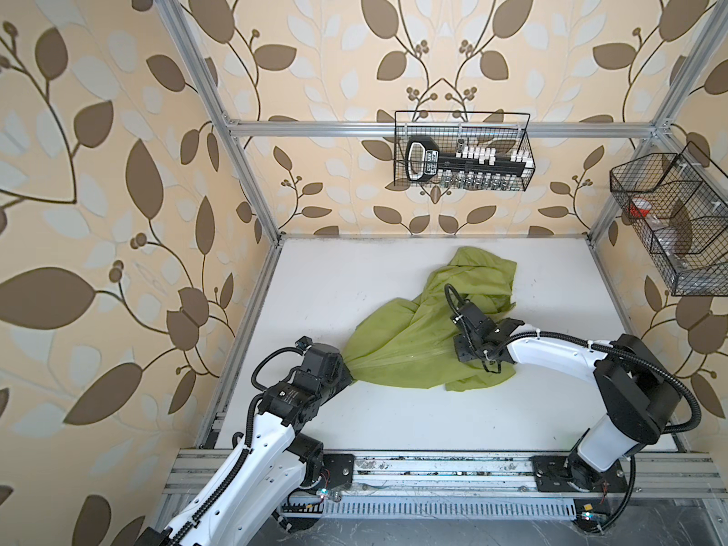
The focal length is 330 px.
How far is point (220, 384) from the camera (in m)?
0.937
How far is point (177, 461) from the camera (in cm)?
77.6
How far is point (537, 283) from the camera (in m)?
1.104
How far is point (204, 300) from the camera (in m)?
0.882
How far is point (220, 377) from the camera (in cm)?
95.0
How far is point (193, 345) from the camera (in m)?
0.837
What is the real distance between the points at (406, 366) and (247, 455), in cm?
44.8
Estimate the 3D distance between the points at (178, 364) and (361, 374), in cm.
43.1
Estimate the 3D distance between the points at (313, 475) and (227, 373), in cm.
45.4
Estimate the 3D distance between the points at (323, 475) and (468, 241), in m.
0.838
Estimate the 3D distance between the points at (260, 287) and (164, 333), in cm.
41.9
